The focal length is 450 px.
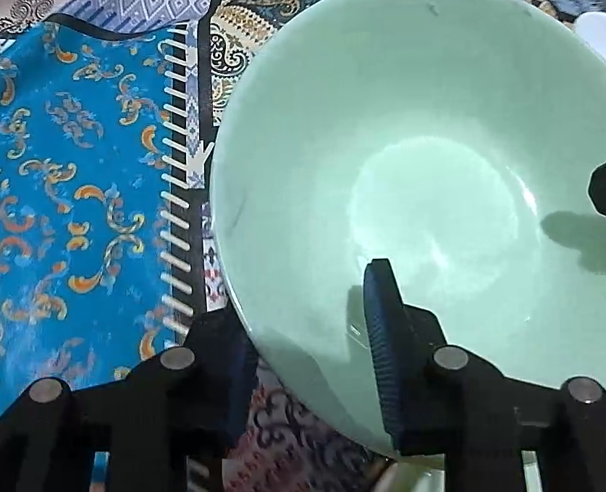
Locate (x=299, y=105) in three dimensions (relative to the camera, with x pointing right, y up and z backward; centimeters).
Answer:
(-0.1, 4.0, -12.4)

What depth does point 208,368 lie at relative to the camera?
0.275 ft

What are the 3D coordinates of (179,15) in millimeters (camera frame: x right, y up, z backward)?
(-78, 138, -239)

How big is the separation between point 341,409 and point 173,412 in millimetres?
42

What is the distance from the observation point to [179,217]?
200mm

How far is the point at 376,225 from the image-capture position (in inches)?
5.88

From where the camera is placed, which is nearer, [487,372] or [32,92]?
[487,372]

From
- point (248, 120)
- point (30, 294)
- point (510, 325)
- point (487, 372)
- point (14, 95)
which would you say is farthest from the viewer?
point (14, 95)

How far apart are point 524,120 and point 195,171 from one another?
0.490ft

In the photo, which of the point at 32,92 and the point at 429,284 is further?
the point at 32,92

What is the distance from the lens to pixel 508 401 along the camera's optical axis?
0.068 m

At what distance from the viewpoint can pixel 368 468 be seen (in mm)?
167

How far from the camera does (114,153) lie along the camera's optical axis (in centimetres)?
20.5

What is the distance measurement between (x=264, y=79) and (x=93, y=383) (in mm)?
145

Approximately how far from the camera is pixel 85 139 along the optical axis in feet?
0.669

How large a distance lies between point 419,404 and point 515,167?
0.117 meters

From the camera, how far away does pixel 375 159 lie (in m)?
0.154

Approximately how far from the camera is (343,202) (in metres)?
0.146

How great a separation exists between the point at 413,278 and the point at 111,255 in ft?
0.427

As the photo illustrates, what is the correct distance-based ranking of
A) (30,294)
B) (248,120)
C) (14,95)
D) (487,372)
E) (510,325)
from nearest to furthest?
(487,372), (248,120), (510,325), (30,294), (14,95)

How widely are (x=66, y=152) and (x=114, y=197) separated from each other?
0.125 feet

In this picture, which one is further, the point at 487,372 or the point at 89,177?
the point at 89,177

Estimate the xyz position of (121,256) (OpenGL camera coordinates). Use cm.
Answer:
(-8.1, -0.7, -19.0)
